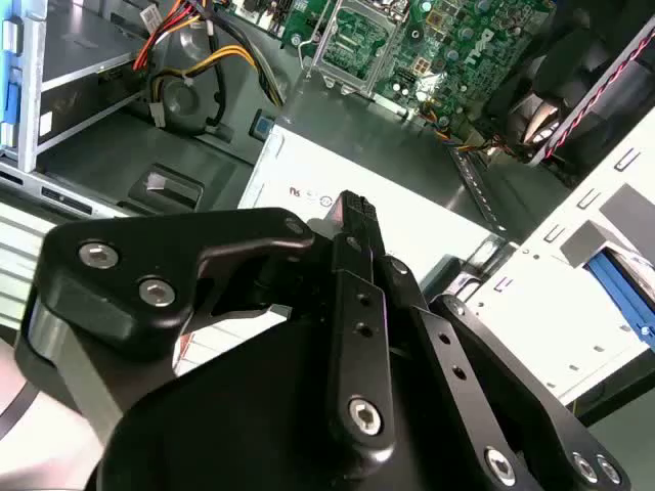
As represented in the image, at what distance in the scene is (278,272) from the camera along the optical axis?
109 mm

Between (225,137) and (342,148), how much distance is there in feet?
0.584

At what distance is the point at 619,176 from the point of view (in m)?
0.180

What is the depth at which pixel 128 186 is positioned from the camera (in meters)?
0.263

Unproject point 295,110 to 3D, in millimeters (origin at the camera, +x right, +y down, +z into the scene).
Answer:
(-17, -72, 221)

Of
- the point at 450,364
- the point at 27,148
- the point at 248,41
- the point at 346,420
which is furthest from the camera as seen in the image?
the point at 248,41

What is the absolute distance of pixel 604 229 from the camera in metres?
0.368

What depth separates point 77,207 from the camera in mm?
216

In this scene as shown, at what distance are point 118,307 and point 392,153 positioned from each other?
20.2cm

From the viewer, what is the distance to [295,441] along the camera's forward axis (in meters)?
0.063

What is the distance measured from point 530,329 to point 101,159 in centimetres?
46.9

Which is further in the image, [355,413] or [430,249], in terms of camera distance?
[430,249]

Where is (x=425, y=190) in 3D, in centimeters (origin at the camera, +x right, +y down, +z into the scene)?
(5.4, -2.9, 22.0)

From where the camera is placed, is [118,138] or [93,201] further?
[118,138]

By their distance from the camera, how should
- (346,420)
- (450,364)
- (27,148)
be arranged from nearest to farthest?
(346,420) → (450,364) → (27,148)

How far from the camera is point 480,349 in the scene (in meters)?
0.106

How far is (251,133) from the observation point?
350mm

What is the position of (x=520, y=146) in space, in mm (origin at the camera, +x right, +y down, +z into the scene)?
(104, -52, 215)

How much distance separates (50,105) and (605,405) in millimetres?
2197

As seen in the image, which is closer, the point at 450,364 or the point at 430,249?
the point at 450,364

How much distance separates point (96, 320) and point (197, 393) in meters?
0.021

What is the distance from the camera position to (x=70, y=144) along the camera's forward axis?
0.885 feet

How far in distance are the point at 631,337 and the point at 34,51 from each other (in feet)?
1.973
